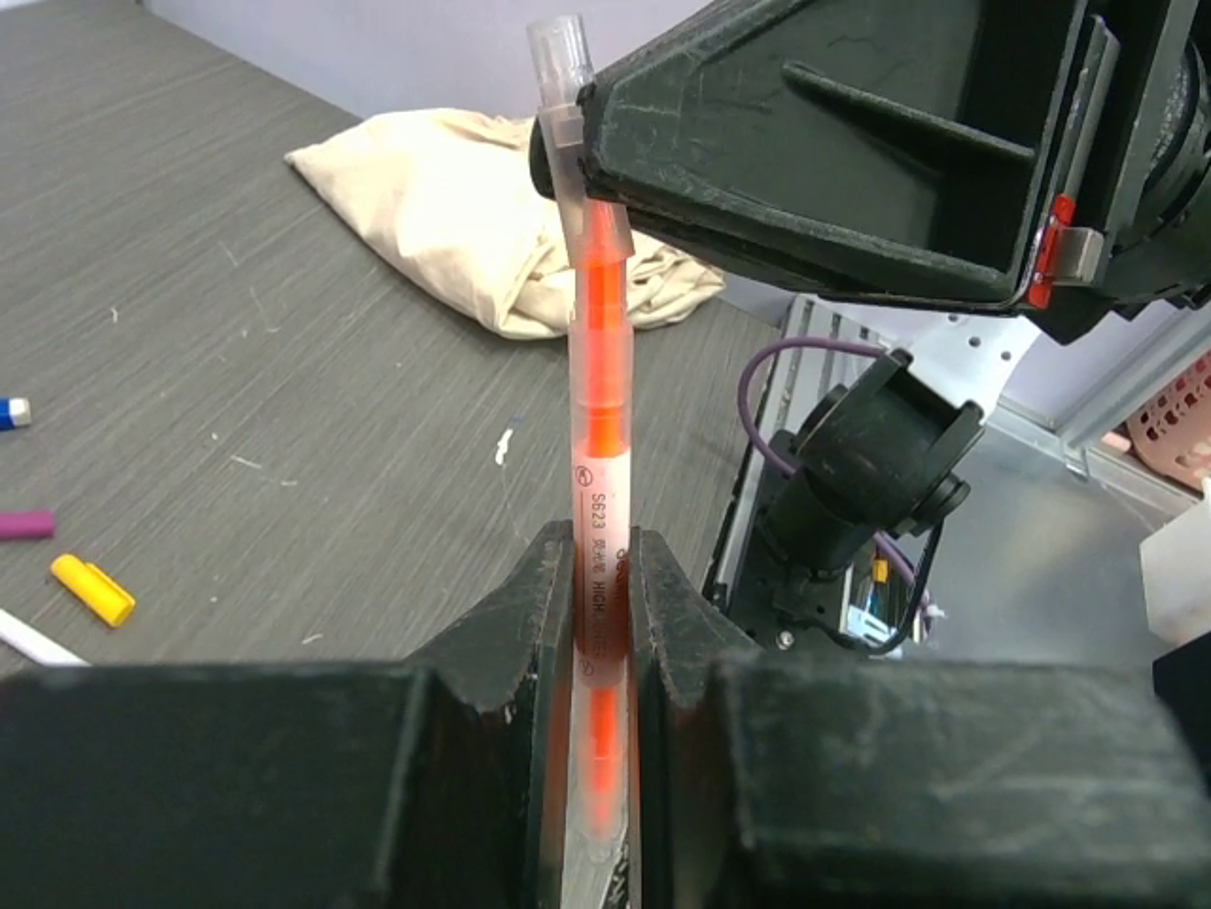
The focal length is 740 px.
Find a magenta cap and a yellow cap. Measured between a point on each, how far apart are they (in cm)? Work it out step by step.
Magenta cap: at (19, 525), depth ≈ 33.8 cm
Yellow cap: at (78, 576), depth ≈ 33.3 cm
Gap across the image ≈ 3.9 cm
Depth gap = 33.8 − 33.3 = 0.5 cm
Distance = √(gap across the image² + depth gap²) = √(3.9² + 0.5²) = 3.9 cm
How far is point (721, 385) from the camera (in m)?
0.59
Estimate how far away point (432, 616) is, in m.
0.39
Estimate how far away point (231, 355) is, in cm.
45.5
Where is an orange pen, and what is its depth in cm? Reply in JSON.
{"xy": [595, 226], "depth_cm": 10.6}
